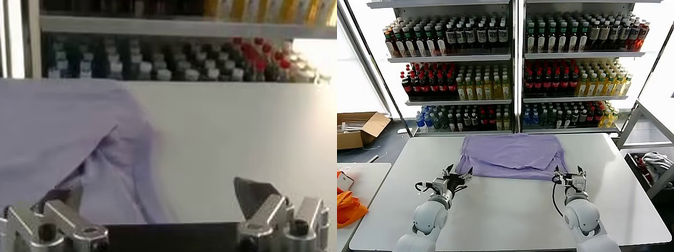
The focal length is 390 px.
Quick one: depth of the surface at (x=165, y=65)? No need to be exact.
Around 1.11 meters.
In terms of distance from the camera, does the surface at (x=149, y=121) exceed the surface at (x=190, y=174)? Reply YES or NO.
YES
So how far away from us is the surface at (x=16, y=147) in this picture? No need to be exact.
Its depth is about 0.34 meters.
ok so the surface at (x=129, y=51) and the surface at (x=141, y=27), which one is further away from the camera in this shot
The surface at (x=129, y=51).
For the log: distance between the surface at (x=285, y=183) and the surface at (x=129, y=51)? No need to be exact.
Around 0.87 meters, point to point.
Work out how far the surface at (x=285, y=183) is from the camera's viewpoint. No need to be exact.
The camera is 0.34 meters from the surface at (x=285, y=183).
